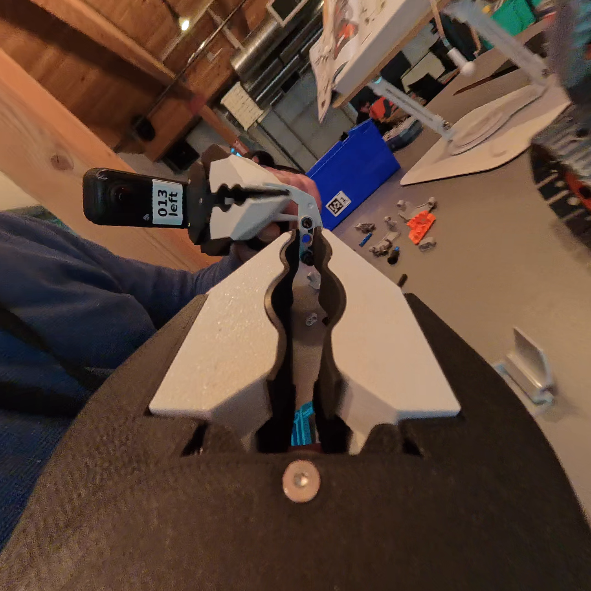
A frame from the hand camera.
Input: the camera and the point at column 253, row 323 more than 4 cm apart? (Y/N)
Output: Y.
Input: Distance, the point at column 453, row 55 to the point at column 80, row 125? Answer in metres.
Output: 0.954 m.
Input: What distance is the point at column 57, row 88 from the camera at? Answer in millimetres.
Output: 3103 mm.
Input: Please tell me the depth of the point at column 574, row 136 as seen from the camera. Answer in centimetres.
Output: 11.4 cm.
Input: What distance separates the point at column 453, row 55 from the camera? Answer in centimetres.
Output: 24.2 cm.
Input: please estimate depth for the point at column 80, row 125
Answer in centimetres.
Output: 82.4 cm.
